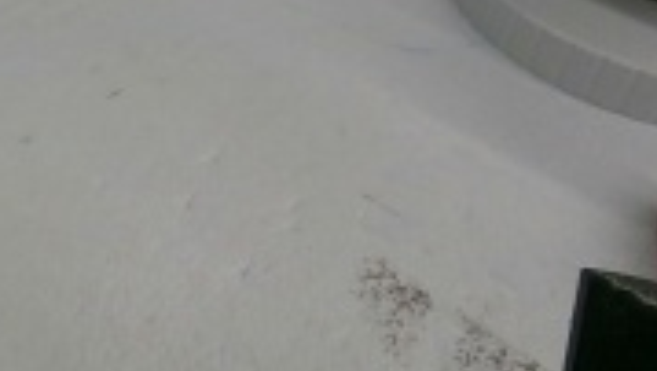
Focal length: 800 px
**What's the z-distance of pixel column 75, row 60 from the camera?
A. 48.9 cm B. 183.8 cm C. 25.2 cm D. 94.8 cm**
C. 25.2 cm

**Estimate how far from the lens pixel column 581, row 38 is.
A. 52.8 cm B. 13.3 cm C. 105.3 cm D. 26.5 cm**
D. 26.5 cm

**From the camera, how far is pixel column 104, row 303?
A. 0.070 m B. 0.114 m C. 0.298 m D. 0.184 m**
D. 0.184 m

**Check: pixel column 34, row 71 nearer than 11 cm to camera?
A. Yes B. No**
B. No

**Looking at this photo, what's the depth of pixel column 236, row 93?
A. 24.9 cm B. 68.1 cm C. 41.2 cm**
A. 24.9 cm

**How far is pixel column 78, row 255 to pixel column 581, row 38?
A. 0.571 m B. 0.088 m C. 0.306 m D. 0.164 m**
D. 0.164 m

